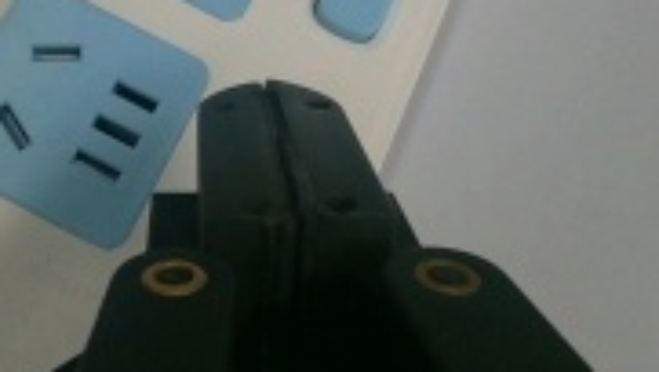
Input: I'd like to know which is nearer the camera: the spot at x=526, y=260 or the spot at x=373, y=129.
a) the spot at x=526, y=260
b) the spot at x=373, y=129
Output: b)
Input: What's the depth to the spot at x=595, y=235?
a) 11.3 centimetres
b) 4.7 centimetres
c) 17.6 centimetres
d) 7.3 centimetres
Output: c)
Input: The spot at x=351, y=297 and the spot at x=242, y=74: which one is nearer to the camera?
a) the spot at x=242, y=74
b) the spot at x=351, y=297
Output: b)
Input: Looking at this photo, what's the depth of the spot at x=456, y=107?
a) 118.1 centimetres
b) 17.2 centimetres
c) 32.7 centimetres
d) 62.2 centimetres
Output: b)
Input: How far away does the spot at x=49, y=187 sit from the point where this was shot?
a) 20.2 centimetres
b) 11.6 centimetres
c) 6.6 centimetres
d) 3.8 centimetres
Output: b)
